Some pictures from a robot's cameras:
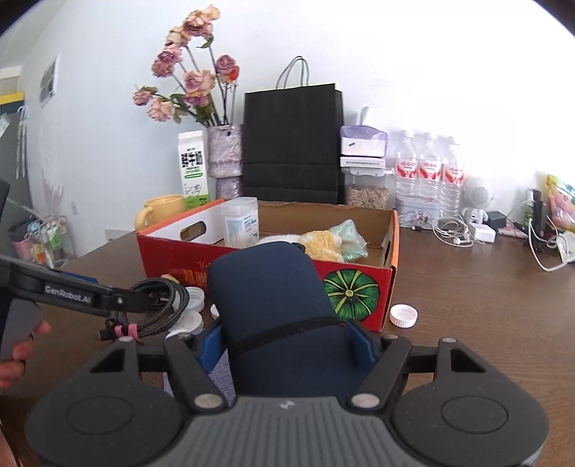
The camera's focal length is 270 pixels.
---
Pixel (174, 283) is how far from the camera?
Pixel (174, 283) is at a depth of 11.3in.
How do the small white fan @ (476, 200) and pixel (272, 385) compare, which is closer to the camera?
Between the small white fan @ (476, 200) and pixel (272, 385), the one closer to the camera is pixel (272, 385).
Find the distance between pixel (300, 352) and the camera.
Pixel (300, 352) is at a depth of 4.4in.
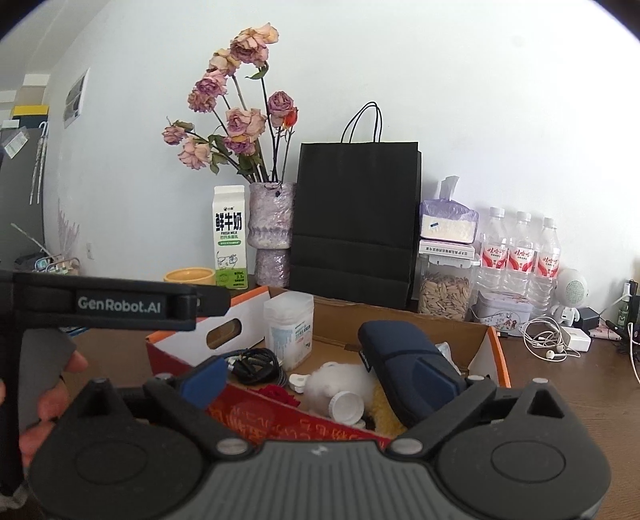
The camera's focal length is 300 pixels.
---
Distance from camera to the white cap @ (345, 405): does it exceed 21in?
No.
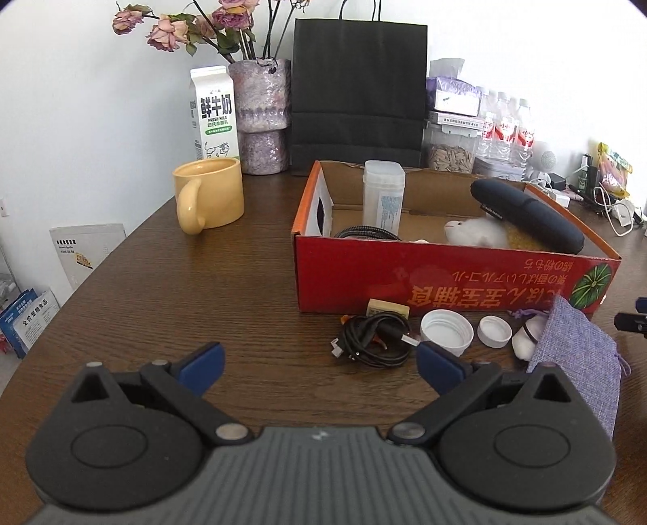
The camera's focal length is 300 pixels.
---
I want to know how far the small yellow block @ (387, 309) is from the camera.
The small yellow block @ (387, 309) sits 8.6in from the camera.
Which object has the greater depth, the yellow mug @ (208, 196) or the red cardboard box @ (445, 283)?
Of the yellow mug @ (208, 196) and the red cardboard box @ (445, 283), the more distant from the viewpoint is the yellow mug.
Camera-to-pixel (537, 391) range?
In camera coordinates, pixel (537, 391) has a depth of 2.7in.
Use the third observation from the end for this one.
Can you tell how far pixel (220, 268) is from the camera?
The z-distance from the camera to pixel (220, 268) is 5.6in.
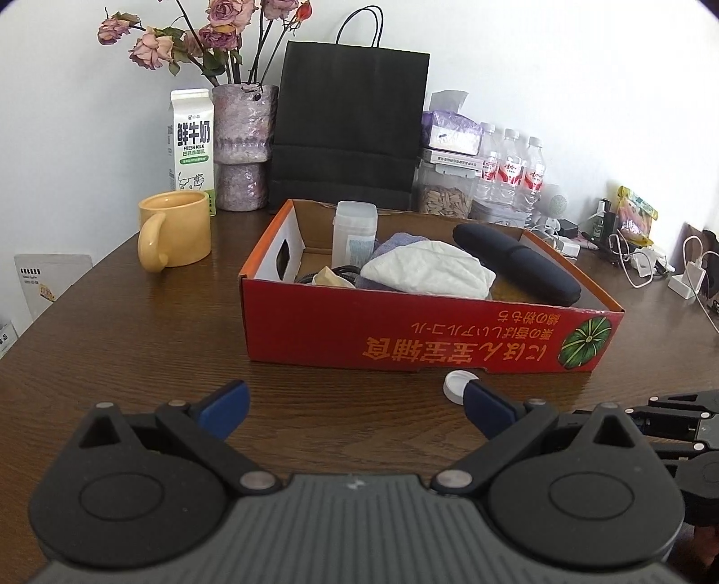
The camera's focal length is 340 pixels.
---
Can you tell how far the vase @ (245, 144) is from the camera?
The camera is separated from the vase @ (245, 144) by 20.6in.
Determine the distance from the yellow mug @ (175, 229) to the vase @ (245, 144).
Straight-line distance, the yellow mug @ (175, 229) to the vase @ (245, 144): 10.2in.
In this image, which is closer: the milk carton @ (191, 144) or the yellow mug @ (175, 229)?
Between the milk carton @ (191, 144) and the yellow mug @ (175, 229), the one that comes first in depth is the yellow mug.
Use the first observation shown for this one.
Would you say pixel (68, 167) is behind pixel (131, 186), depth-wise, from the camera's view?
Yes.
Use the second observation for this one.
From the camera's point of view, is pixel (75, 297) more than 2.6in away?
Yes.
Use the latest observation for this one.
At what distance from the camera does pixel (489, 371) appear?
The estimated depth of pixel (489, 371) from the camera is 10.2in.
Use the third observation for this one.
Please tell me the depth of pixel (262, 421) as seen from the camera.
Along the camera's viewing axis, pixel (262, 421) is 6.5in out.
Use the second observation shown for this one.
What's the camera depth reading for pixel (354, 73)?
Relative to the camera, pixel (354, 73) sits at a depth of 22.6in.
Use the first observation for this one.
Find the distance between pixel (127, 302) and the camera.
Pixel (127, 302) lies at roughly 7.0in from the camera.
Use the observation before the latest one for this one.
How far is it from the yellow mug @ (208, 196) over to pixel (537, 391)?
Going straight from the yellow mug @ (208, 196) to pixel (537, 391) covers 14.9in.
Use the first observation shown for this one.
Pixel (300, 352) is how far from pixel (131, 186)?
Pixel (300, 352) lies at a distance from pixel (131, 186) of about 47.3in.
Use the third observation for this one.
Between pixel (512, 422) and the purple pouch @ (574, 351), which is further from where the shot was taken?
Between the purple pouch @ (574, 351) and pixel (512, 422), the greater distance from the camera belongs to the purple pouch @ (574, 351).
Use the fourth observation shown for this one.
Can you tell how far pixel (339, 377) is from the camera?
The camera depth at pixel (339, 377) is 9.6in.
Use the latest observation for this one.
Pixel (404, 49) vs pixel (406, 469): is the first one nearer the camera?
No.
